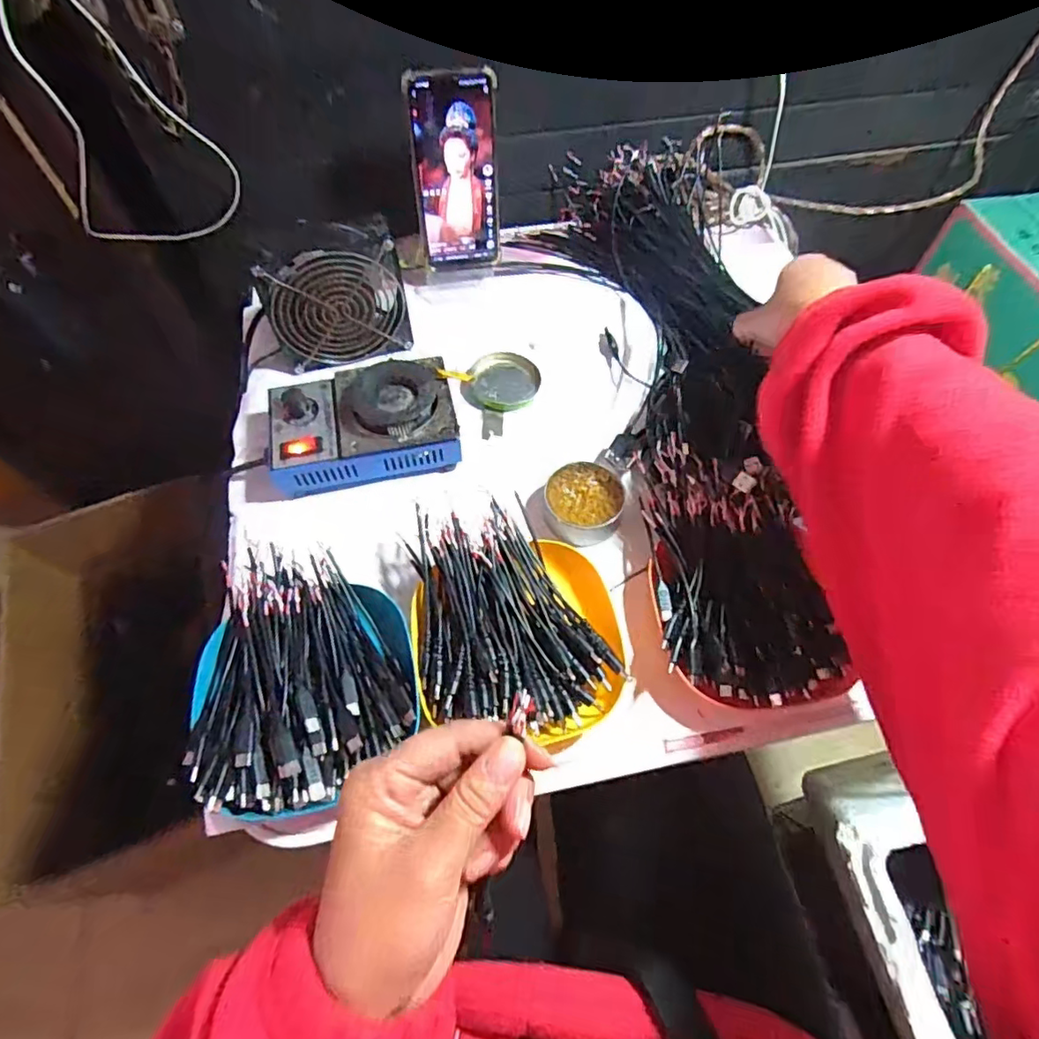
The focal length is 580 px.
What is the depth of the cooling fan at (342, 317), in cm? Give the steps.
Edge pixels: (268, 324), (404, 290)
Physical size parallel to the image plane ≈ 12.5 cm
Apparent size = sqrt((404 - 268)^2 + (324 - 290)^2) = 140 px
Depth = focal length * physical size / apparent size = 580 * 12.5 / 140 = 51.8 cm
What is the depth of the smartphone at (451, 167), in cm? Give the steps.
Edge pixels: (449, 69), (456, 267)
Physical size parallel to the image plane ≈ 18.7 cm
Apparent size = sqrt((456 - 449)^2 + (267 - 69)^2) = 198 px
Depth = focal length * physical size / apparent size = 580 * 18.7 / 198 = 54.8 cm
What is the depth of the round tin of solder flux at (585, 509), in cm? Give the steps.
Edge pixels: (584, 461), (584, 546)
Physical size parallel to the image plane ≈ 7.0 cm
Apparent size = 546 - 461 = 85 px
Depth = focal length * physical size / apparent size = 580 * 7.0 / 85 = 47.8 cm
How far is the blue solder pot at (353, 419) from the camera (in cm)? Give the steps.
Edge pixels: (268, 444), (455, 410)
Physical size parallel to the image plane ≈ 16.0 cm
Apparent size = sqrt((455 - 268)^2 + (444 - 410)^2) = 190 px
Depth = focal length * physical size / apparent size = 580 * 16.0 / 190 = 48.8 cm
